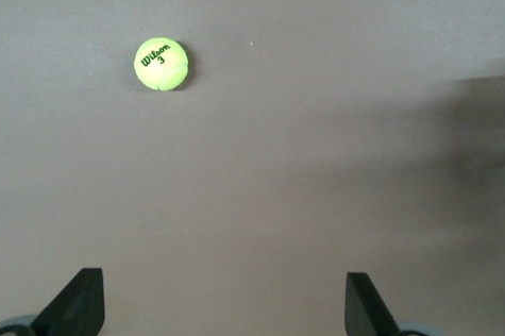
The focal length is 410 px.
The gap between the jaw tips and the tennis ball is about 0.400 meters.
